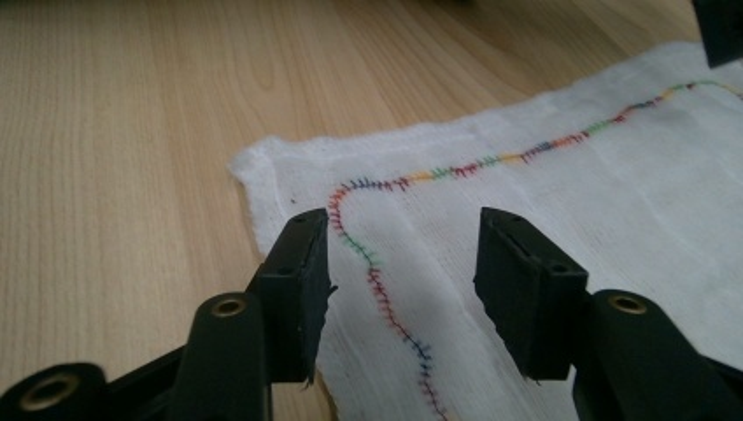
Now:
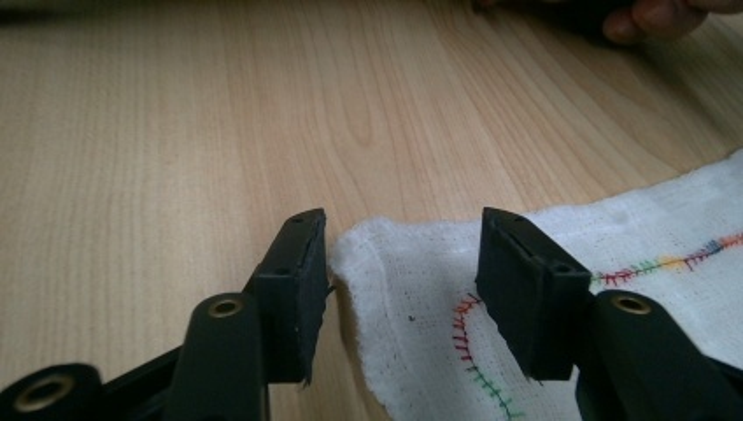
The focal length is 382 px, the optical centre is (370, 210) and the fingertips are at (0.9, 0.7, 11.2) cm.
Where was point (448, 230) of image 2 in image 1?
[331, 143]
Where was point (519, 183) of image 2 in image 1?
[395, 110]
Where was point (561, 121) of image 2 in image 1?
[435, 65]
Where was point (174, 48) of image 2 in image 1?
[105, 24]
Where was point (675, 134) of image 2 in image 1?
[529, 70]
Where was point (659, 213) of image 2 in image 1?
[506, 125]
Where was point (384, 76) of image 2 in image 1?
[286, 39]
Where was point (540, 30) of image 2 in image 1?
out of view
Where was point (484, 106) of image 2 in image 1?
[370, 56]
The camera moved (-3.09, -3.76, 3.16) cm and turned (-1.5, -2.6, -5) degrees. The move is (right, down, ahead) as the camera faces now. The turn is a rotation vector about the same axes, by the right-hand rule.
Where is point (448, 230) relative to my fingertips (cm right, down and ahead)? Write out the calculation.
Same point in image 1: (331, 143)
Lens distortion: small
Corrected for the turn = (331, 143) rotated by (1.5, 2.6, 5) degrees = (355, 130)
Disparity in y = 130 - 230 = -100 px
Pixels from centre = 130 - 210 = -80 px
Depth = (focal length × move down - pixels from centre × move ahead) / disparity = (382 × (-3.76) - (-80) × 3.16) / (-100) = (-1436.32 - (-252.8)) / (-100) = -1183.52 / (-100) = 11.8 cm
Right of the camera = (x - centre x) × depth / focal length = (448 - 370) × 11.8 / 382 = 2.4 cm
Down from the camera = (y - centre y) × depth / focal length = (230 - 210) × 11.8 / 382 = 0.6 cm
From the fingertips = (right, down, depth) - fingertips = (2.4, 0.6, 11.8) - (0.9, 0.7, 11.2) = (1.5, -0.1, 0.6) cm
Would the fingertips close on that exact spot? maybe
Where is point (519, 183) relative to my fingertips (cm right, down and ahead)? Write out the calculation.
Same point in image 1: (395, 110)
Lens distortion: small
Corrected for the turn = (395, 110) rotated by (1.5, 2.6, 5) degrees = (422, 102)
Disparity in x = 422 - 519 = -97 px
Pixels from centre = 422 - 370 = 52 px
Depth = (focal length × move right - pixels from centre × move ahead) / disparity = (382 × (-3.09) - 52 × 3.16) / (-97) = (-1180.38 - 164.32) / (-97) = -1344.7 / (-97) = 13.9 cm
Right of the camera = (x - centre x) × depth / focal length = (519 - 370) × 13.9 / 382 = 5.4 cm
Down from the camera = (y - centre y) × depth / focal length = (183 - 210) × 13.9 / 382 = -1.0 cm
From the fingertips = (right, down, depth) - fingertips = (5.4, -1.0, 13.9) - (0.9, 0.7, 11.2) = (4.5, -1.7, 2.7) cm
Would the fingertips close on that exact spot? no
